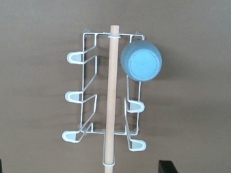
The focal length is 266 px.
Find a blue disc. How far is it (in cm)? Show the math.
Location: (141, 61)
Opposite edges: (127, 75), (156, 46)
Apparent size = √((156 - 127)² + (75 - 46)²) = 41 px
Real size ≈ 6.7 cm
Distance = focal length × real size / apparent size = 266 × 6.7 / 41 = 43.5 cm
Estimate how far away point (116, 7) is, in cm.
57.4
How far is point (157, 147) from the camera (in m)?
0.620
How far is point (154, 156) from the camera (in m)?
0.624
